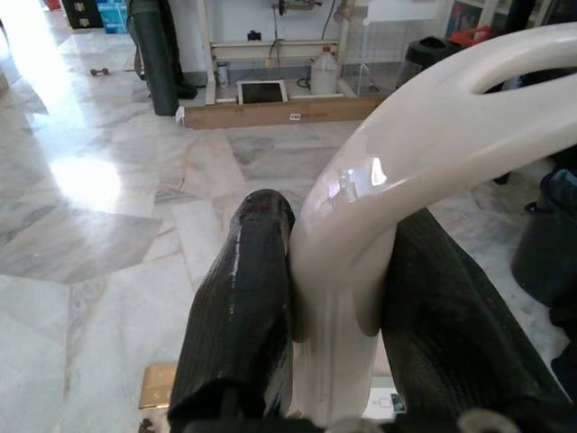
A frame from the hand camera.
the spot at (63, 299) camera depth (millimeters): 916
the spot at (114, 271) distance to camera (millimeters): 994
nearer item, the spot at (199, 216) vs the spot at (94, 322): spot at (94, 322)
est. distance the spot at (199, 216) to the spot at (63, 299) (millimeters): 437
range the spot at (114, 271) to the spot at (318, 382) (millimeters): 1034
